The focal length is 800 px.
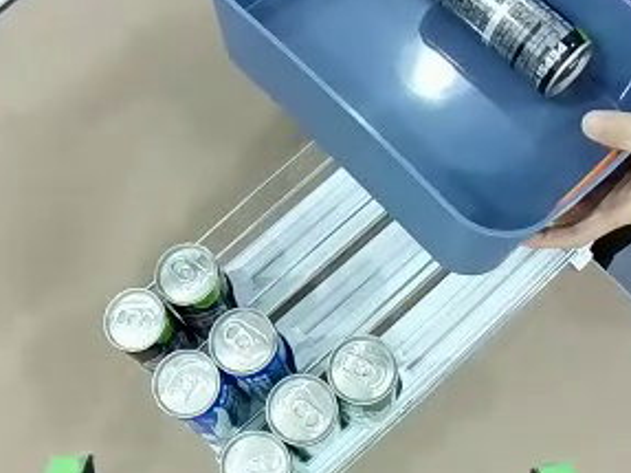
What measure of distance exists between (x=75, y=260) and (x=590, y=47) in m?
0.526

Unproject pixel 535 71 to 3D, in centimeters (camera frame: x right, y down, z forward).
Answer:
(14.7, -11.0, 50.7)

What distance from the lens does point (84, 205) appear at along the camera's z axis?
2.599ft

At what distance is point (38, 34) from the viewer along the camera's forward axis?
880 millimetres

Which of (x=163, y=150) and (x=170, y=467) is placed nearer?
(x=170, y=467)

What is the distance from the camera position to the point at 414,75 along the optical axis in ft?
1.851

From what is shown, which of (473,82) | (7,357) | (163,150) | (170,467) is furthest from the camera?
(163,150)

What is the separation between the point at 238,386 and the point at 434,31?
0.309 meters

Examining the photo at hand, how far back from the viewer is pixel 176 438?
0.698 meters

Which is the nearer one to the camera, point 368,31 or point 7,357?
point 368,31

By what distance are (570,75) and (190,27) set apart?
0.486m

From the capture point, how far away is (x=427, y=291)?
2.369ft

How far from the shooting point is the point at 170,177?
79.4 cm

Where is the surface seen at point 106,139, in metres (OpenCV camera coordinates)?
(-0.222, -0.104, 0.818)

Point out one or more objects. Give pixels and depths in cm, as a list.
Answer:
- bench (36, 174): 81.2 cm

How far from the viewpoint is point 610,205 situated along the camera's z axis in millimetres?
480

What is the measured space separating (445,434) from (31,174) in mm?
503

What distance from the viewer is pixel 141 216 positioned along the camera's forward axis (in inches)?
30.73
